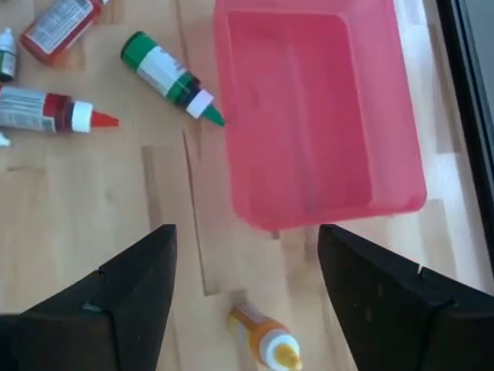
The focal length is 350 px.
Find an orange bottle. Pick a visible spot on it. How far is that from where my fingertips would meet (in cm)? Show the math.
Where the fingertips would meet: pixel (256, 246), depth ≈ 10.9 cm
Orange bottle: pixel (263, 336), depth ≈ 26.8 cm
Forward = object depth - fingertip depth = 26.8 - 10.9 = 15.9 cm
Right of the fingertips ≈ 2.1 cm
Down from the fingertips ≈ 9.7 cm
Straight-line distance = √(forward² + right² + down²) = √(15.9² + 2.1² + 9.7²) = 18.7 cm
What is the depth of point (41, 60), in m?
0.32
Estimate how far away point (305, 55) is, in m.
0.40
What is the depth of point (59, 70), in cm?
33.7
